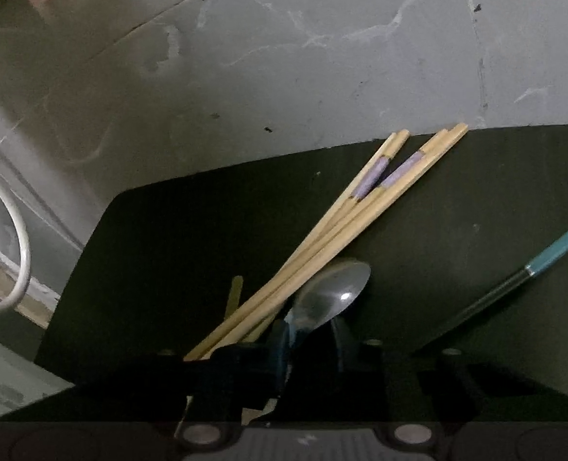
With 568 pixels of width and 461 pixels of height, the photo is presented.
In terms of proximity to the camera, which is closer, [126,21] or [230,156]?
[126,21]

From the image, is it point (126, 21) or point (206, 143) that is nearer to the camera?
point (126, 21)

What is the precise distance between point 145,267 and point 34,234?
14.43 inches

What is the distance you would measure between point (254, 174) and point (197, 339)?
133 mm

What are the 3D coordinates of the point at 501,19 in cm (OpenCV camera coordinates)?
(11.5, -11.6, 14.4)

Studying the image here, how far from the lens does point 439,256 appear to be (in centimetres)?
16.7

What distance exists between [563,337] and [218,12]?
24.9 cm

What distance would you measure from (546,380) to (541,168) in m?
0.122

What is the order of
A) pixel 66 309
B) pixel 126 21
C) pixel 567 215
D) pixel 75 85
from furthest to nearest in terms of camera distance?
pixel 66 309 → pixel 75 85 → pixel 126 21 → pixel 567 215

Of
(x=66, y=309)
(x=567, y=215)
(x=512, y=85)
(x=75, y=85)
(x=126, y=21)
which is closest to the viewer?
(x=567, y=215)

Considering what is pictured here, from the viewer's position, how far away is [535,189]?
0.162m

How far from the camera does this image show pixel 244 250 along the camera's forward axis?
0.230 metres

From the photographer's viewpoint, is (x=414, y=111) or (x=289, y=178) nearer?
(x=414, y=111)

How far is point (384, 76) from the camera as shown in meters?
0.199

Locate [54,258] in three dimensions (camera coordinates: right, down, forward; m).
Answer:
(-0.387, 0.045, 0.515)

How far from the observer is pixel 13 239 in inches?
17.74

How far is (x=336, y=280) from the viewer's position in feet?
0.530

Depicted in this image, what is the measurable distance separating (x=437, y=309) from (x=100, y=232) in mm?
326

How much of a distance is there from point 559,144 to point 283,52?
0.182m

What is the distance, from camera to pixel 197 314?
0.215m

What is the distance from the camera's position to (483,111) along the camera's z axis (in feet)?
0.639

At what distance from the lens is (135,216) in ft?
1.062

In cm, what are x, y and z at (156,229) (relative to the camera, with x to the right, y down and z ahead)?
(-10.8, -0.1, 29.3)
